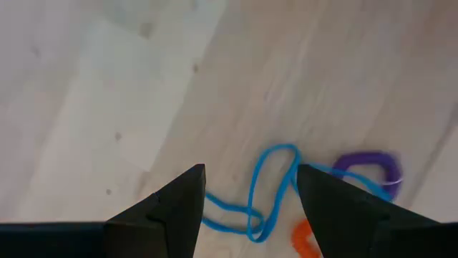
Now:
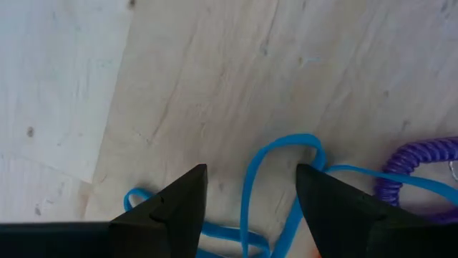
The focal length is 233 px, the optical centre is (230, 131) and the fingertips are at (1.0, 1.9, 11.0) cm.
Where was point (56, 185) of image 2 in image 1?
[126, 173]
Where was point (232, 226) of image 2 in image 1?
[241, 206]
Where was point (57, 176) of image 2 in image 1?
[127, 167]
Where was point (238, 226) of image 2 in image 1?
[245, 206]
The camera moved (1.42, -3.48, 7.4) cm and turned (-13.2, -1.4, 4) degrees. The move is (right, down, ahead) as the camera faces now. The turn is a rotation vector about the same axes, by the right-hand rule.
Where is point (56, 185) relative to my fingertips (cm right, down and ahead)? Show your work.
In image 1: (126, 173)
Lens distortion: small
With the camera's turn undone = (126, 173) rotated by (13.2, 1.4, -4) degrees = (136, 125)
Parallax in x = 136 - 56 = 80 px
Pixels from centre = 136 - 230 = -94 px
Depth = (focal length · move right - pixels from centre · move ahead) / parallax = (233 · 1.42 - (-94) · 7.4) / 80 = (330.86 - (-695.6)) / 80 = 1026.46 / 80 = 12.8 cm
Right of the camera ≈ -9.7 cm
Down from the camera ≈ 3.0 cm
Offset = (right, down, depth) - fingertips = (-9.7, 3.0, 12.8) - (1.0, 1.9, 11.0) = (-10.7, 1.1, 1.8) cm
Would the fingertips close on that exact spot? no
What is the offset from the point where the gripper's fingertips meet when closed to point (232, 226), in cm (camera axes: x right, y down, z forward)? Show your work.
In image 1: (241, 206)
Lens distortion: small
With the camera's turn undone = (241, 206) rotated by (13.2, 1.4, -4) degrees = (249, 149)
Parallax in y = 149 - 226 = -77 px
Pixels from centre = 149 - 131 = 18 px
Depth = (focal length · move down - pixels from centre · move ahead) / parallax = (233 · (-3.48) - 18 · 7.4) / (-77) = (-810.84 - 133.2) / (-77) = -944.04 / (-77) = 12.3 cm
Right of the camera = (x - centre x) · depth / focal length = (232 - 230) · 12.3 / 233 = 0.1 cm
Down from the camera = (y - centre y) · depth / focal length = (226 - 131) · 12.3 / 233 = 5.0 cm
Offset = (right, down, depth) - fingertips = (0.1, 5.0, 12.3) - (1.0, 1.9, 11.0) = (-0.9, 3.1, 1.3) cm
Would the fingertips close on that exact spot? no
